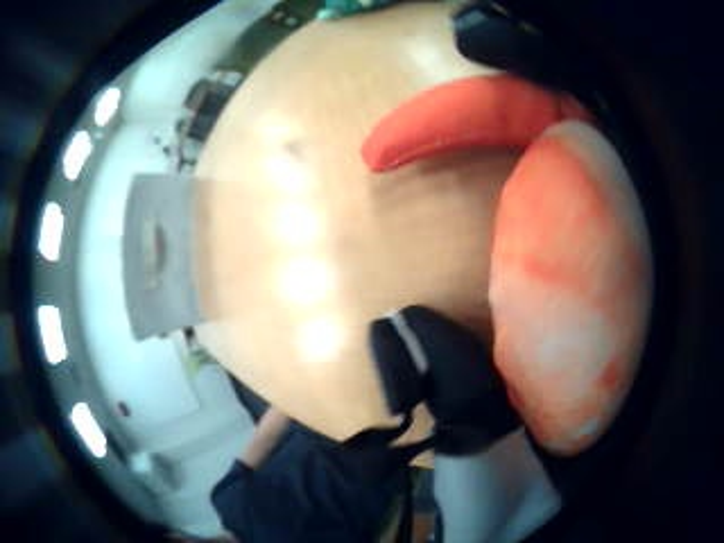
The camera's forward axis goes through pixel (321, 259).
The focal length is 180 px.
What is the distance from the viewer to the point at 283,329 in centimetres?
12.6

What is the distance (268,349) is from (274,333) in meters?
0.03

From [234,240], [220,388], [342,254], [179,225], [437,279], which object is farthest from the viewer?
[220,388]

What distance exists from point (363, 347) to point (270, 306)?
0.263 ft

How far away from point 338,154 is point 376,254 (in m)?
0.06

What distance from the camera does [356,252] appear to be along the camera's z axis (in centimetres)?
8.5

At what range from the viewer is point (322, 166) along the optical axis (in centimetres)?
9.2

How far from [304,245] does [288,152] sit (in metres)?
0.07

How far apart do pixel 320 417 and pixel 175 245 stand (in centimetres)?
34.7

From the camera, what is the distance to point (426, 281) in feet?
0.21

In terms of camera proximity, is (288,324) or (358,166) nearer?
(358,166)

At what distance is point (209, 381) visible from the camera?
6.353 ft

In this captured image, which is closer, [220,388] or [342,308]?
[342,308]

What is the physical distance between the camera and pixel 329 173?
0.295ft

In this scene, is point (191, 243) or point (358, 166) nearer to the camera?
point (358, 166)

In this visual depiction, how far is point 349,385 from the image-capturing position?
9.3 cm

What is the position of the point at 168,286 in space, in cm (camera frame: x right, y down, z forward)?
(-27.4, 4.7, 24.6)

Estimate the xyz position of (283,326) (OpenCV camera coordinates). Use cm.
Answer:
(-2.9, 5.1, 12.6)

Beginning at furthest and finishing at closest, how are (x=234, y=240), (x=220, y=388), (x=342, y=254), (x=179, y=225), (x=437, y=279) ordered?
(x=220, y=388)
(x=179, y=225)
(x=234, y=240)
(x=342, y=254)
(x=437, y=279)

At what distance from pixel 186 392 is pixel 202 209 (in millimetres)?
2920

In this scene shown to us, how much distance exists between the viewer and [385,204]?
0.07 meters

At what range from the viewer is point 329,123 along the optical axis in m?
0.08

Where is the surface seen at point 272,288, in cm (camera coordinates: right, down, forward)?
(-3.8, 2.2, 13.0)
